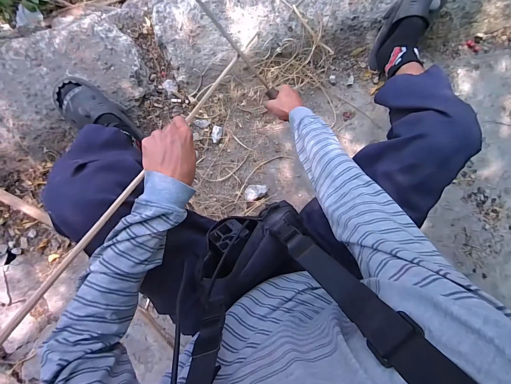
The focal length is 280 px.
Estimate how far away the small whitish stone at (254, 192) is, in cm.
92.6
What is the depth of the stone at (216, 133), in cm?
91.2
